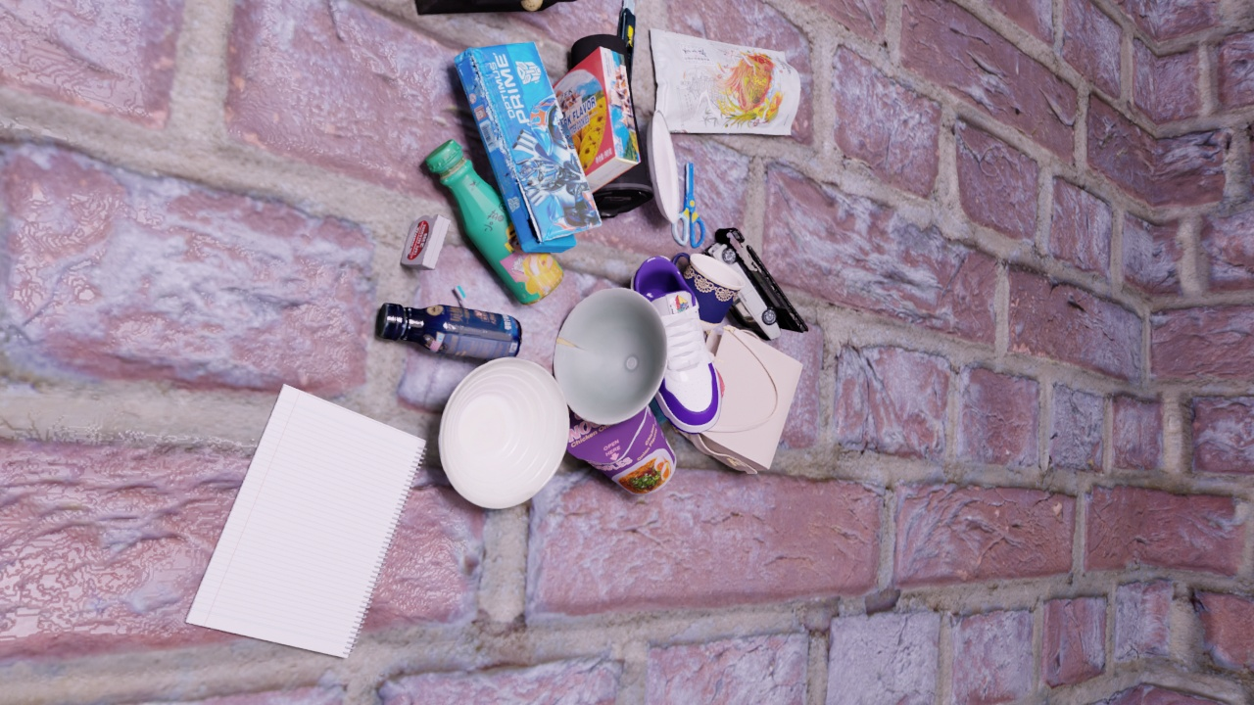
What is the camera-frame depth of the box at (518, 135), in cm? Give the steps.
Edges: (492, 46), (565, 250)
Real size parallel to the image plane ≈ 25.3 cm
Size in pixels = sqrt((565 - 492)^2 + (250 - 46)^2) = 217 px
Focal length ≈ 900 px
Depth = focal length * real size / size in pixels = 900 * 25.3 / 217 = 104.9 cm
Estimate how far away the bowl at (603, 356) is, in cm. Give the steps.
Edges: (609, 288), (609, 425)
Real size parallel to the image plane ≈ 17.2 cm
Size in pixels = 425 - 288 = 137 px
Depth = focal length * real size / size in pixels = 900 * 17.2 / 137 = 113.0 cm
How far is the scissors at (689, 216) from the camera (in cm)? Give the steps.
Edges: (693, 164), (676, 242)
Real size parallel to the image plane ≈ 11.8 cm
Size in pixels = sqrt((693 - 676)^2 + (242 - 164)^2) = 80 px
Depth = focal length * real size / size in pixels = 900 * 11.8 / 80 = 132.8 cm
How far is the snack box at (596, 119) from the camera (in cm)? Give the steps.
Edges: (584, 58), (623, 173)
Real size parallel to the image plane ≈ 14.7 cm
Size in pixels = sqrt((623 - 584)^2 + (173 - 58)^2) = 121 px
Depth = focal length * real size / size in pixels = 900 * 14.7 / 121 = 109.3 cm
